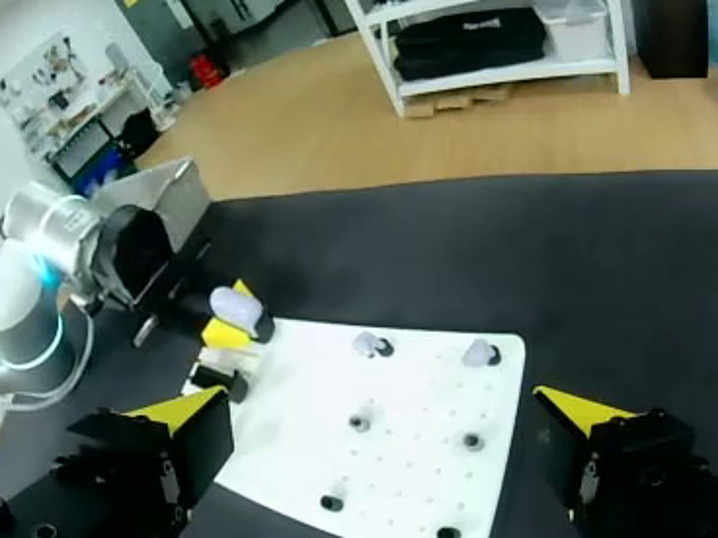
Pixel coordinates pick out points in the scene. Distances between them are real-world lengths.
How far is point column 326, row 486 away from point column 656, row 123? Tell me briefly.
That's roughly 1.741 m.
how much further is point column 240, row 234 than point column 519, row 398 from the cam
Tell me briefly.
Roughly 0.274 m.
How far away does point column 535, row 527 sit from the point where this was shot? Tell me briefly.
The depth is 0.188 m.
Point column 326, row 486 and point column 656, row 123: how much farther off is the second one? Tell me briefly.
I'd say 1.015 m.
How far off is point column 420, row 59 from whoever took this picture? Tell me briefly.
It's 1.822 m away.
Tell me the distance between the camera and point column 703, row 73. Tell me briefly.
Its depth is about 1.255 m.
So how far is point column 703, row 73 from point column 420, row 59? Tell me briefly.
About 1.423 m, straight-line.
